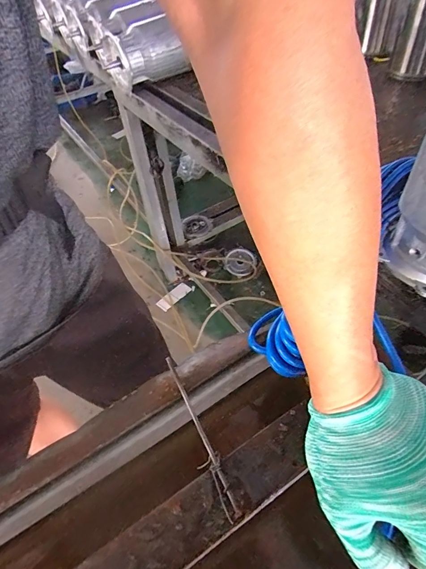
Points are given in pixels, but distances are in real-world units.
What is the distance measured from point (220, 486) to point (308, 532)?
189mm

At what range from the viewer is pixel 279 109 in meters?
0.14

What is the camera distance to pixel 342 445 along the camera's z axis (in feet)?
0.76

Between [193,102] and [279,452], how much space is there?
0.77 m

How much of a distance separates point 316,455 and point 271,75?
236mm

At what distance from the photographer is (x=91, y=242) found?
466mm

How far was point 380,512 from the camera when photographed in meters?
0.21

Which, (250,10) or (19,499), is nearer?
(250,10)

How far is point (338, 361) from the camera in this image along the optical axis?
21.4 centimetres

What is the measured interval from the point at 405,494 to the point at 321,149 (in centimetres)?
20.9

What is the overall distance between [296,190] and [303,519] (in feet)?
1.31

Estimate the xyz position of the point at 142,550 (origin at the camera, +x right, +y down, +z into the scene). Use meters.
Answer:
(-0.055, 0.206, 0.266)

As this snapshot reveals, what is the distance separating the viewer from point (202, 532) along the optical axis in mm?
269

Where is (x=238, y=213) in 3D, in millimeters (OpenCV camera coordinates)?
(113, -320, 1540)

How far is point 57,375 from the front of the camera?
0.58 m

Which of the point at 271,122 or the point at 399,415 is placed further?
the point at 399,415

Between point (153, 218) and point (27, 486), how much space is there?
103.0cm

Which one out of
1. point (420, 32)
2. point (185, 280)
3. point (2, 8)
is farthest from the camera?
point (185, 280)

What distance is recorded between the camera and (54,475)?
0.31 meters

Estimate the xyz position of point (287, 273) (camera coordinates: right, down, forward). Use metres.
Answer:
(0.042, -0.006, 0.196)

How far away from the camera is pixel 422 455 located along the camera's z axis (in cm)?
22.0

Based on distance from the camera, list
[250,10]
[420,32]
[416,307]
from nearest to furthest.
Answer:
[250,10] < [416,307] < [420,32]
